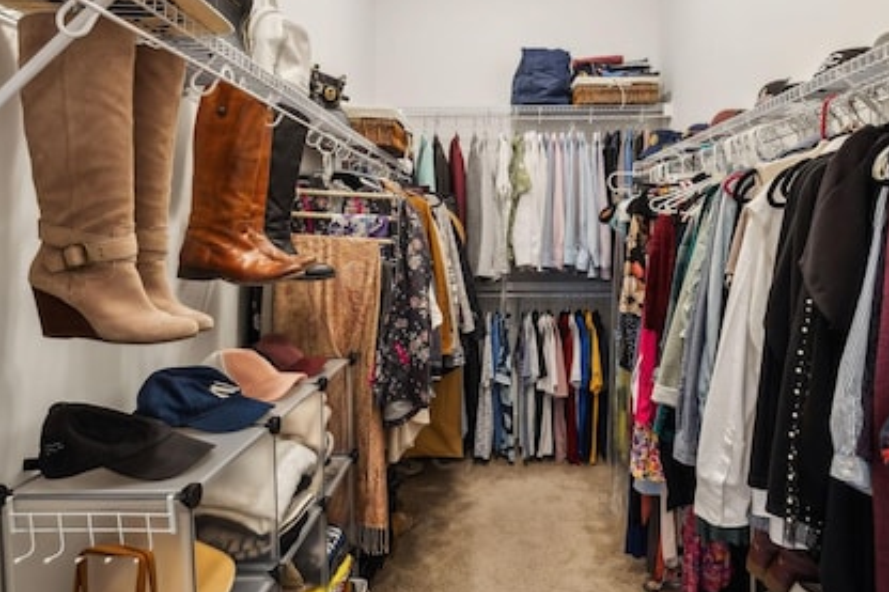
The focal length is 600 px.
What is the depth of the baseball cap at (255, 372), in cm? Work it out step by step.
Opposite edges: (211, 355), (290, 392)
Real size ≈ 20.1 cm
Size in the image = √((290 − 211)² + (392 − 355)²) = 87 px
Distance from the camera = focal length × real size / size in the image = 600 × 20.1 / 87 = 138.6 cm
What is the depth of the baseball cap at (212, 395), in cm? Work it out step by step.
Opposite edges: (139, 388), (269, 410)
Real size ≈ 25.2 cm
Size in the image = √((269 − 139)² + (410 − 388)²) = 132 px
Distance from the camera = focal length × real size / size in the image = 600 × 25.2 / 132 = 114.5 cm
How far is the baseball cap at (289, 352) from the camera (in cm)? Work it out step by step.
Opposite edges: (257, 340), (319, 373)
Real size ≈ 18.2 cm
Size in the image = √((319 − 257)² + (373 − 340)²) = 70 px
Distance from the camera = focal length × real size / size in the image = 600 × 18.2 / 70 = 156.0 cm
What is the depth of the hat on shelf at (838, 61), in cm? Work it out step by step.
Opposite edges: (813, 75), (869, 48)
Real size ≈ 15.2 cm
Size in the image = √((869 − 813)² + (75 − 48)²) = 62 px
Distance from the camera = focal length × real size / size in the image = 600 × 15.2 / 62 = 147.1 cm
